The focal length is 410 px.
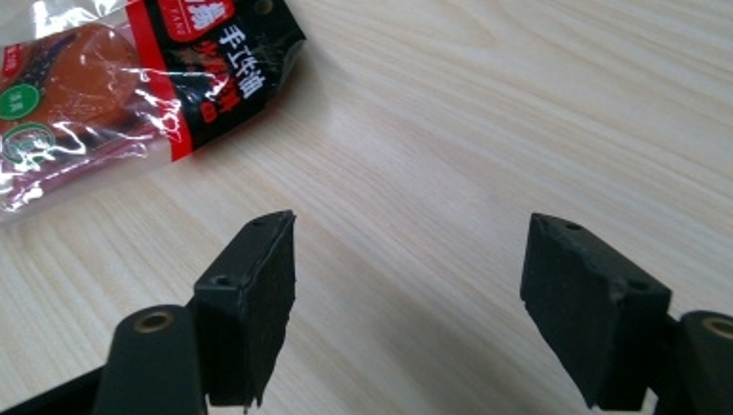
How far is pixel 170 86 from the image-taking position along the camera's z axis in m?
0.167

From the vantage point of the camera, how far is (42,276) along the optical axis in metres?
0.158

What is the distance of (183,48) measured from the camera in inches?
7.04

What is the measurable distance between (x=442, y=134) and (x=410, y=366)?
0.083 meters

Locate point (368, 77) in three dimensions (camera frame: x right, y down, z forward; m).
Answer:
(0.001, -0.054, 0.172)

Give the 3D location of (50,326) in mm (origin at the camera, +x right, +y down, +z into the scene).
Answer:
(-115, 43, 149)

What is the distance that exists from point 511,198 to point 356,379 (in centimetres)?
7.8

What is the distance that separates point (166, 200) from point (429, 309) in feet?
0.359

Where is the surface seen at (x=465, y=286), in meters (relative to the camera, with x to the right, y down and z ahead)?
(0.032, 0.025, 0.132)

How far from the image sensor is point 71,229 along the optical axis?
0.165 metres

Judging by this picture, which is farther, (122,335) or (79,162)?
(79,162)

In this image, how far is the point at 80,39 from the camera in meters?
0.176

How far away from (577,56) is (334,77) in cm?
9.8

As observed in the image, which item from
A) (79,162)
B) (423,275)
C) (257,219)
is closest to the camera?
(257,219)

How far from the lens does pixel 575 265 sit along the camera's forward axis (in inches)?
3.08

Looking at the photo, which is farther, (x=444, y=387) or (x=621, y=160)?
(x=621, y=160)

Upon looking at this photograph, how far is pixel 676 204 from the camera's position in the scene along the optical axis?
132 millimetres

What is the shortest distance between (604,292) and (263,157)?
129 millimetres

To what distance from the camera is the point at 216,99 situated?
164mm

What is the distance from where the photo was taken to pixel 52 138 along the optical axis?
0.156 metres

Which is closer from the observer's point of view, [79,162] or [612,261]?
[612,261]

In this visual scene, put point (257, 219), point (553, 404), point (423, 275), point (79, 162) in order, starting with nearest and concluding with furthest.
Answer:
point (257, 219) < point (553, 404) < point (423, 275) < point (79, 162)

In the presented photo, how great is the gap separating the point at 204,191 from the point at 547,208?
0.127m
